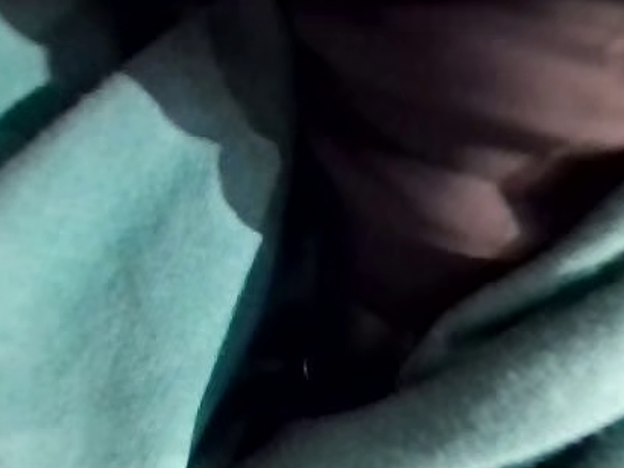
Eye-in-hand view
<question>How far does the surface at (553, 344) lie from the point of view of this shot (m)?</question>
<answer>Depth: 0.052 metres.</answer>
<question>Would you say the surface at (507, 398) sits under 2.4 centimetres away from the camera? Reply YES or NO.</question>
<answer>NO</answer>
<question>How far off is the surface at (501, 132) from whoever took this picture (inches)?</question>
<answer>Depth: 2.0 inches.</answer>
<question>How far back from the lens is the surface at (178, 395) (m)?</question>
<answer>Looks like 0.058 metres.</answer>
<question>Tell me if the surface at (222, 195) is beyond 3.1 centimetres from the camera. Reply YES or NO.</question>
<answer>YES</answer>
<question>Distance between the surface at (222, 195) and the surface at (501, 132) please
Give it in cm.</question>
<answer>Around 3.5 centimetres, point to point.</answer>
